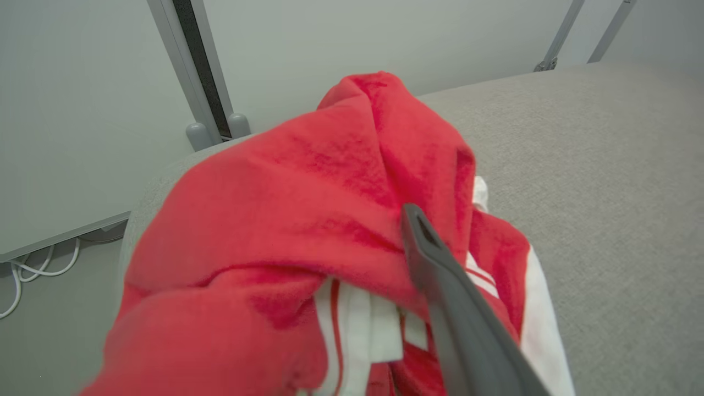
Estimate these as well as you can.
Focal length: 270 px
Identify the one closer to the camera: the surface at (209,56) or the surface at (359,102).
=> the surface at (359,102)
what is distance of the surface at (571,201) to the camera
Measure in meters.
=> 0.233 m
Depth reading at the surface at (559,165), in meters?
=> 0.267 m
